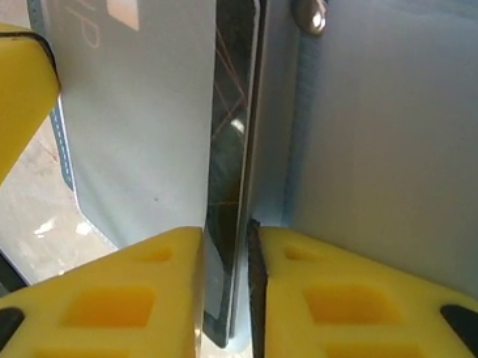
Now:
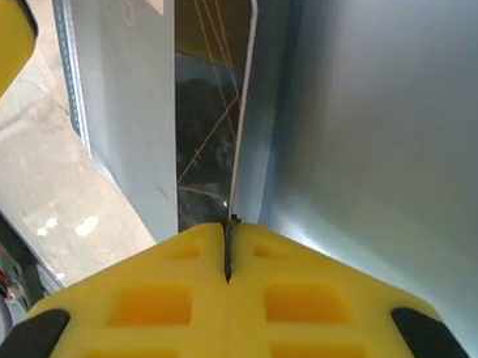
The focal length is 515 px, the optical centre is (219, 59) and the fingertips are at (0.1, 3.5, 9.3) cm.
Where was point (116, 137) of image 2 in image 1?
[104, 187]
